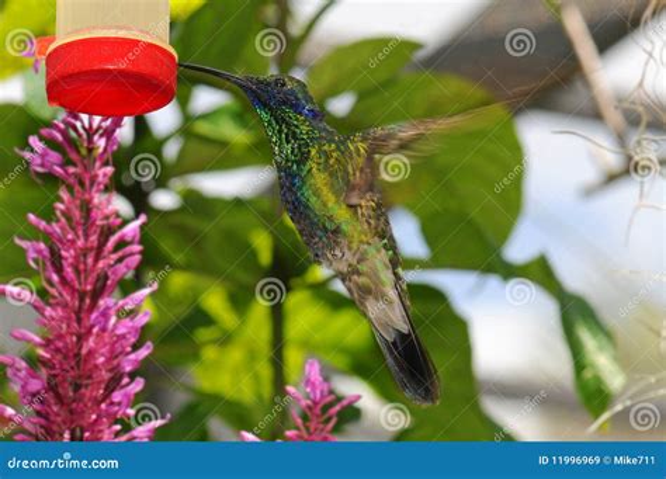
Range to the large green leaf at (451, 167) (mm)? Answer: 588 mm
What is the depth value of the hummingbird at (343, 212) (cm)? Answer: 52.2 cm
